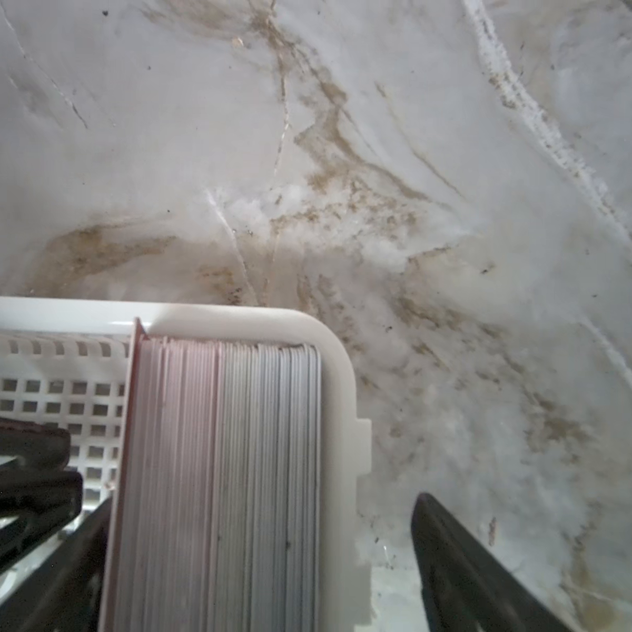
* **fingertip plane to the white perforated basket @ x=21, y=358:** 2.3 inches
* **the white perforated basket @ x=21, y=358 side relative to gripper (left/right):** left
